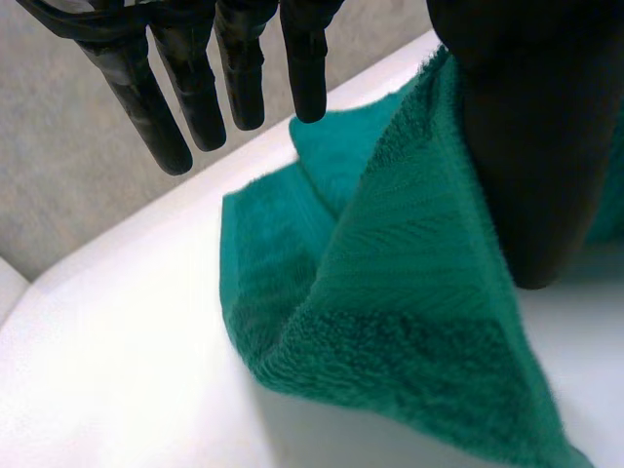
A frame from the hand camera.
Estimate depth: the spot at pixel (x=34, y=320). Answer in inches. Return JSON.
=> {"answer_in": 17.8}
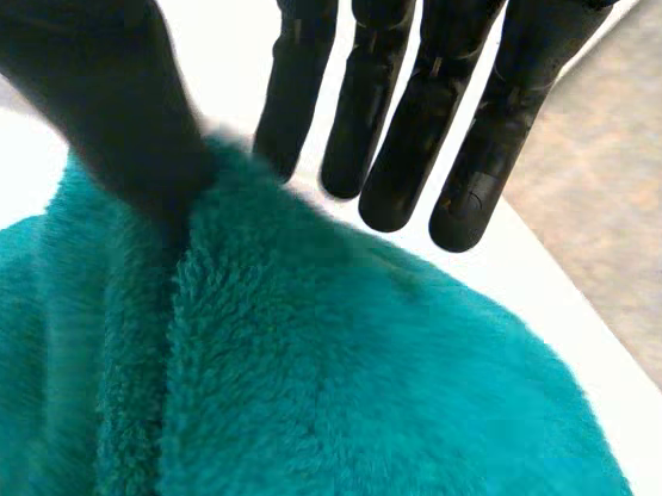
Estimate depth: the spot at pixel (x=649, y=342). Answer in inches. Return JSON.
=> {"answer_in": 23.9}
